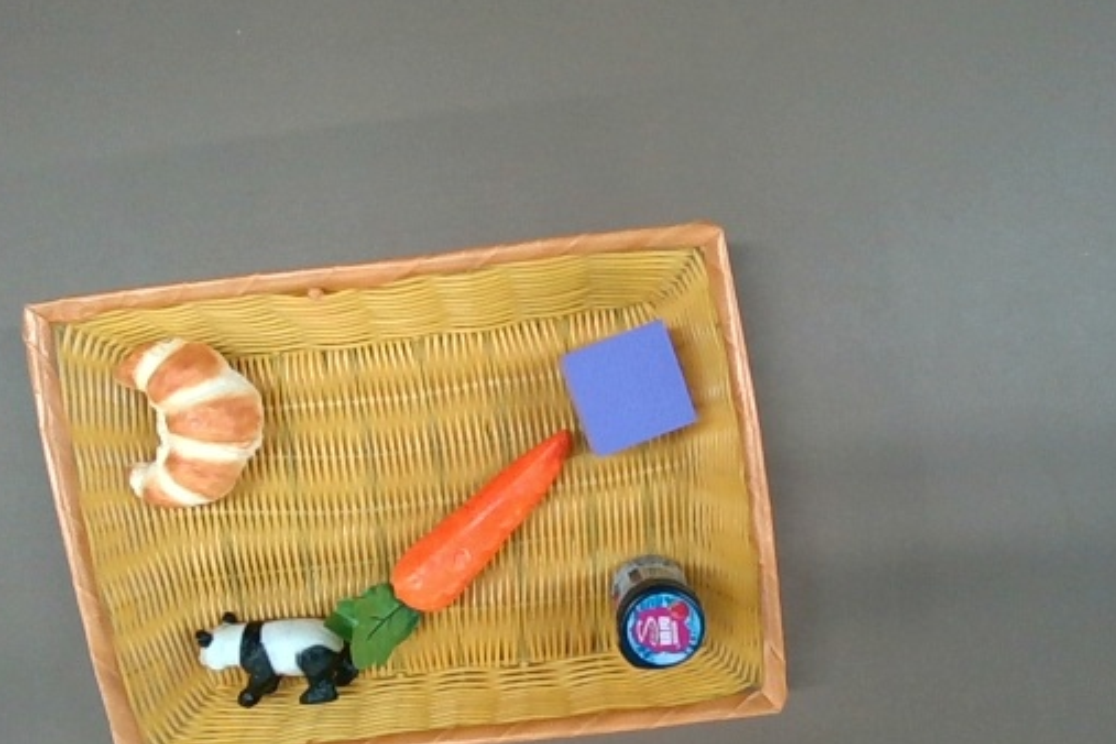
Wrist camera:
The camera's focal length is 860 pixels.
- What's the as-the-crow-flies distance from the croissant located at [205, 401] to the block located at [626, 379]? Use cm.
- ~24.0 centimetres
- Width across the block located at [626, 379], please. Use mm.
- ~61 millimetres
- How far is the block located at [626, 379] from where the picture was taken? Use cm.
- ~47.4 centimetres
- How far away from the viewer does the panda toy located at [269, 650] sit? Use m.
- ~0.518 metres
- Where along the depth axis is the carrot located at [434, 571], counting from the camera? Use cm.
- ~50.2 centimetres
